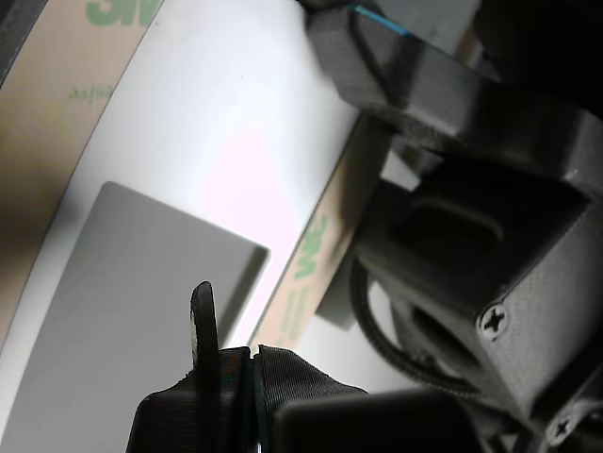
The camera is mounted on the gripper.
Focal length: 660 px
[request] Checking: how far is the spot at pixel (241, 133) from my camera right now in cm?
[reply] 16.9 centimetres
[request] Checking: how far is the spot at pixel (139, 271) from my camera right now in cm?
[reply] 15.9 centimetres
[request] Checking: how far is the spot at pixel (178, 134) from my camera right now in cm?
[reply] 15.1 centimetres
[request] Checking: how far is the spot at pixel (152, 378) from my camera right now in cm?
[reply] 18.0 centimetres
